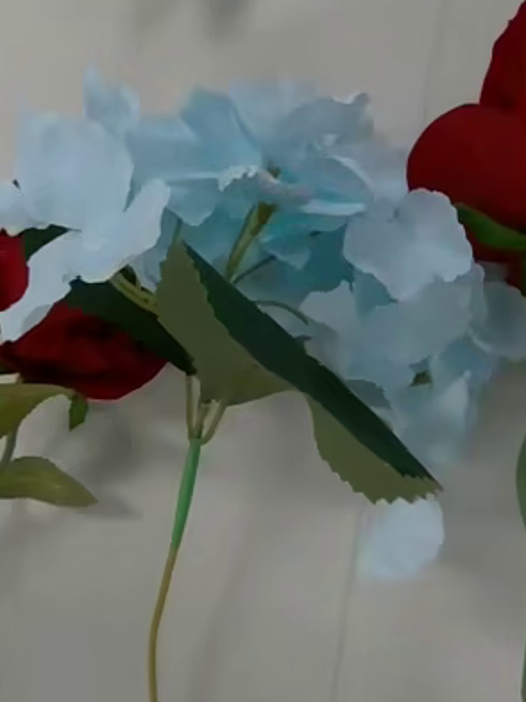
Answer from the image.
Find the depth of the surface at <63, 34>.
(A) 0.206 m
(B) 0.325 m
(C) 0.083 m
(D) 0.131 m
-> B
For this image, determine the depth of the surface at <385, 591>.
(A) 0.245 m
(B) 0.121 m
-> A
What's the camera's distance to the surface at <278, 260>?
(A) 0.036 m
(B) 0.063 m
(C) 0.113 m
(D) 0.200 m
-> D
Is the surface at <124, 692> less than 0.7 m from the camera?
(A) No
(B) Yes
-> B
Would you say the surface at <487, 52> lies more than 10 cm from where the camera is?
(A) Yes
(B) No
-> A
